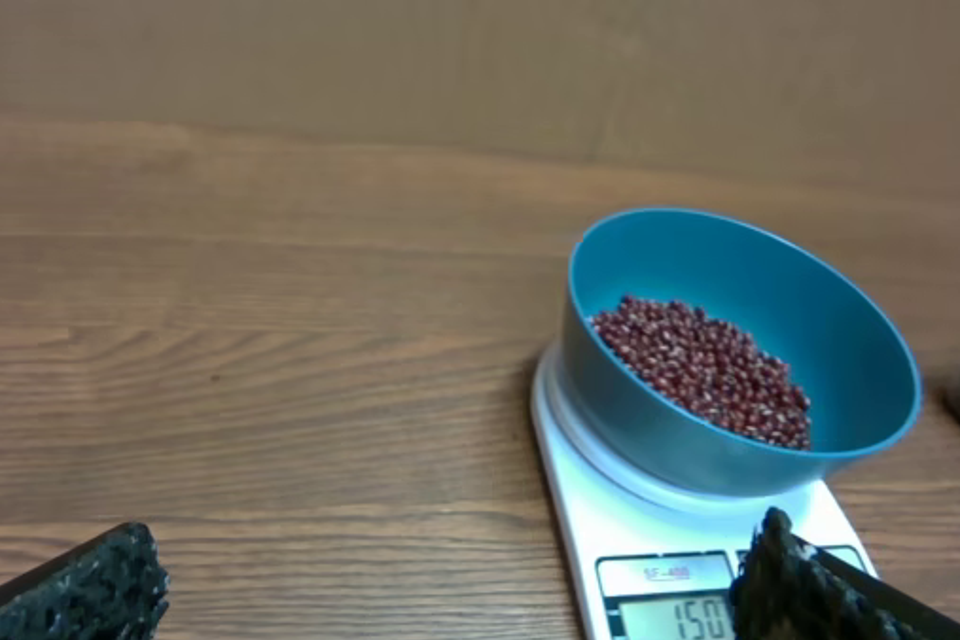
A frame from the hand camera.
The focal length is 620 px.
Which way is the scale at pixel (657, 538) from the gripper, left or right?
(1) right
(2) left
(1) right
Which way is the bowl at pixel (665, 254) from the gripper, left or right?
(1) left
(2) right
(2) right
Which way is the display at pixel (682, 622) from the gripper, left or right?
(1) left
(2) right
(2) right
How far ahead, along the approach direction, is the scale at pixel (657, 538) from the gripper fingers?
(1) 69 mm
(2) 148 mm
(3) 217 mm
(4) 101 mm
(2) 148 mm
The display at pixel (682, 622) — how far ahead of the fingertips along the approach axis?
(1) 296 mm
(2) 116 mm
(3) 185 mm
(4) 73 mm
(2) 116 mm
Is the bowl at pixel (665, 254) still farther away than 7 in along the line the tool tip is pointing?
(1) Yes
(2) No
(1) Yes
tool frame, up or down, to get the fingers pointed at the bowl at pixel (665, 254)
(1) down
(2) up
(1) down
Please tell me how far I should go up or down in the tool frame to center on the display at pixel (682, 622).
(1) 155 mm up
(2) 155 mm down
(2) 155 mm down
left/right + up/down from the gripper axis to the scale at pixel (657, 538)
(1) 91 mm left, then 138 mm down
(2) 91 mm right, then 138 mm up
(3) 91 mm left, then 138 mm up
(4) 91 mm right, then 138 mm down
(4) 91 mm right, then 138 mm down
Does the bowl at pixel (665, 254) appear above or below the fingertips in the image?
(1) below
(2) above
(2) above
